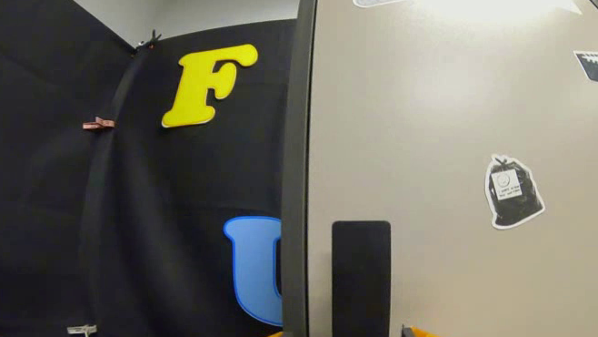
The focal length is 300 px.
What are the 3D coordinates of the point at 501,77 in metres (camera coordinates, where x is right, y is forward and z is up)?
(0.143, 0.167, 0.082)

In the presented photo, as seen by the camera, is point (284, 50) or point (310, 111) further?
point (284, 50)

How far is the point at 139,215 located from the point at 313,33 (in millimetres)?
720

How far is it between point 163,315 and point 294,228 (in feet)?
2.360

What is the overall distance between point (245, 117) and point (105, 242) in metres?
0.574

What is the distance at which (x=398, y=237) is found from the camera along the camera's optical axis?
0.160 metres

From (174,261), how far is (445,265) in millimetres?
700

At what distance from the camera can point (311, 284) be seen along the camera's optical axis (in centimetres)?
16.7

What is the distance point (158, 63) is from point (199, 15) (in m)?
0.566

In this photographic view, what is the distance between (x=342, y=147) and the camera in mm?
186

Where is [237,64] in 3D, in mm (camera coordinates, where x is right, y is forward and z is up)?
(-188, 805, 351)

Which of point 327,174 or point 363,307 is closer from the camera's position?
point 363,307

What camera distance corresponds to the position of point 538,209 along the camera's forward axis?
0.137m

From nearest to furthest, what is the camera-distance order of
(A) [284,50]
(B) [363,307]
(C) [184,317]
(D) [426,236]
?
1. (B) [363,307]
2. (D) [426,236]
3. (C) [184,317]
4. (A) [284,50]

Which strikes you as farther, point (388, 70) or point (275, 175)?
point (275, 175)

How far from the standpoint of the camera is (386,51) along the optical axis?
0.650ft

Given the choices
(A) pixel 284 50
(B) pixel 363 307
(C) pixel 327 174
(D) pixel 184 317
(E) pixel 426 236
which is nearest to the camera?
(B) pixel 363 307

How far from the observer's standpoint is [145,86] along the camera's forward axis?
0.842 metres

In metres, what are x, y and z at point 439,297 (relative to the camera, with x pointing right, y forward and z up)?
(0.082, 0.143, -0.086)

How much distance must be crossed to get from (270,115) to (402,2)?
1.793ft

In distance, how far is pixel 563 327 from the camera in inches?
4.17

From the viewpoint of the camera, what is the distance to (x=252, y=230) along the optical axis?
0.660m

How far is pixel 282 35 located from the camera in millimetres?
817
